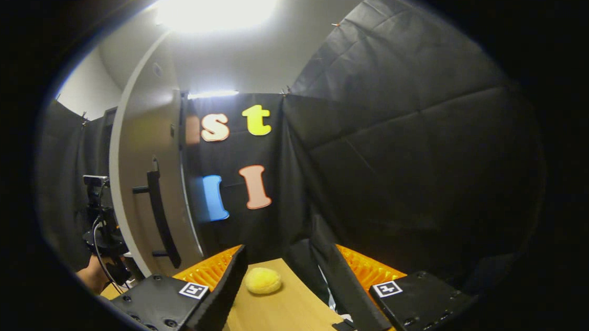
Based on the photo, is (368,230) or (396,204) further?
(368,230)

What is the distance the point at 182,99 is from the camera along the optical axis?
0.42 m

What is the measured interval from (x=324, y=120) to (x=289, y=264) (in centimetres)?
103.6

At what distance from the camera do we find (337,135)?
63.6cm

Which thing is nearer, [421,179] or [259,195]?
[421,179]

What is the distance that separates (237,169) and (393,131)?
85.8 cm

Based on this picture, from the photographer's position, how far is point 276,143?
111.7cm

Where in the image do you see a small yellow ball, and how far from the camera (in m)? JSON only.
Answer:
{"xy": [263, 280], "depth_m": 0.502}

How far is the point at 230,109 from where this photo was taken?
1.03 metres

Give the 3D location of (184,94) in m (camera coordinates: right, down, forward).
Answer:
(-0.364, -0.283, 0.427)

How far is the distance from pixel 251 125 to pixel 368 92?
2.653 ft

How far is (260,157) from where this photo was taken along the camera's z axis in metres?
1.05

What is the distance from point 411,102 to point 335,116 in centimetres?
34.7

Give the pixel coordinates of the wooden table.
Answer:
[275, 314]

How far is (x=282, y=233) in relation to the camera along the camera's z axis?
103.2cm

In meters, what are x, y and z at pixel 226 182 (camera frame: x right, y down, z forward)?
(-0.401, 0.111, 0.930)

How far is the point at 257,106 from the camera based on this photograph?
3.641 feet

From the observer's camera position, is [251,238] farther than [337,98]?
Yes

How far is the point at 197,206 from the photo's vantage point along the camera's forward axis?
449mm
